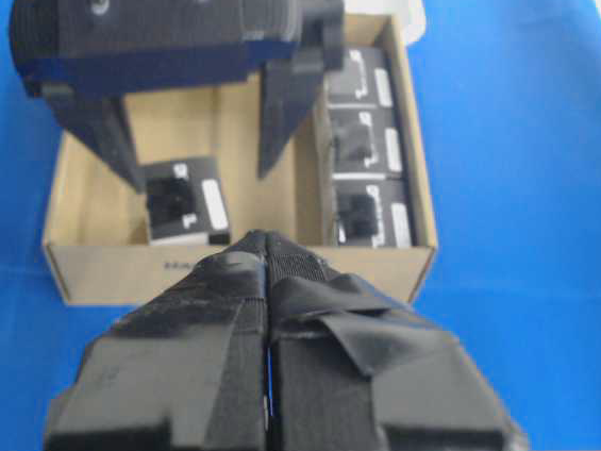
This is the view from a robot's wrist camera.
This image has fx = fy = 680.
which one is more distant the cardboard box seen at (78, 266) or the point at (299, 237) point at (299, 237)
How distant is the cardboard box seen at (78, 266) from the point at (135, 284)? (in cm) 3.5
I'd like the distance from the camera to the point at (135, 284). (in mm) 389
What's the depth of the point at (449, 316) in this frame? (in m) 0.424
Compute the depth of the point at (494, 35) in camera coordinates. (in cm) 58.0
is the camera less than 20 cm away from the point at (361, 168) no
